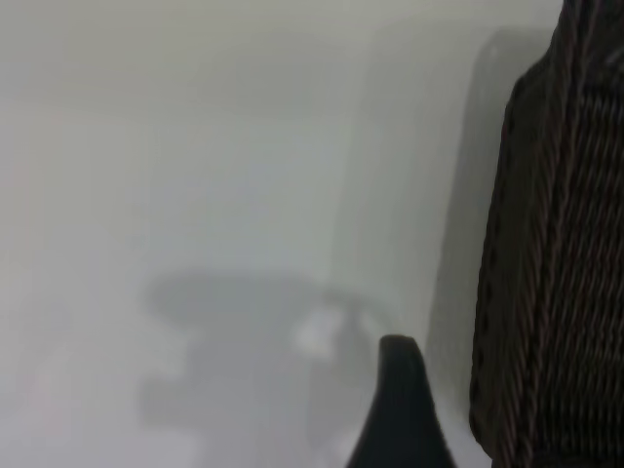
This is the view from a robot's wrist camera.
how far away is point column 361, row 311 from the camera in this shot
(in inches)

It's 15.1 in away.

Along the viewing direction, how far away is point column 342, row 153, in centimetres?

The depth is 40.0 cm.

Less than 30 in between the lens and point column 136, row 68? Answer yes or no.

yes

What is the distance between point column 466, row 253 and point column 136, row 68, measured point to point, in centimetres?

They're about 25.0 cm apart.

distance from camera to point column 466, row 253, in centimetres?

That's 39.5 cm.

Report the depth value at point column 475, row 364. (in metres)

I'd estimate 0.371 m.

